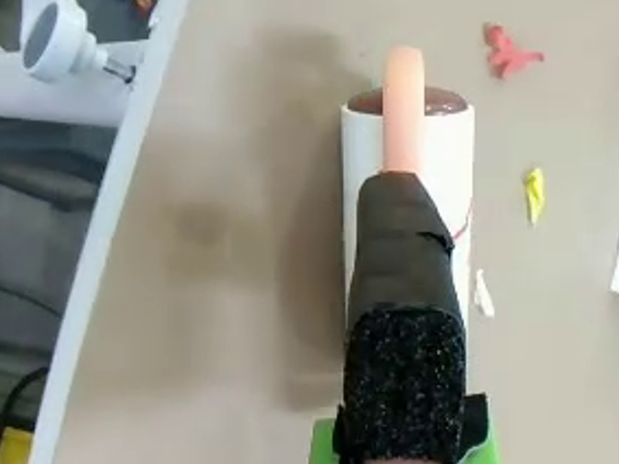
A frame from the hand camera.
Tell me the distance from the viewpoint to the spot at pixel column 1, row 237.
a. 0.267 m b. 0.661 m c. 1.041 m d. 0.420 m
c
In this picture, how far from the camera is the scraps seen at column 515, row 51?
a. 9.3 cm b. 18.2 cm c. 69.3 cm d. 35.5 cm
d
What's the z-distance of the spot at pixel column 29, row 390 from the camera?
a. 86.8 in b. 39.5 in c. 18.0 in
b
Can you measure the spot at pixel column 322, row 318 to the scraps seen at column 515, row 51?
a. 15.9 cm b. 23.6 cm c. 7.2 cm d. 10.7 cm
a
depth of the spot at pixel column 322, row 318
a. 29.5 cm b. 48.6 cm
a
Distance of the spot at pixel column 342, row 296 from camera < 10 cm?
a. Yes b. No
b
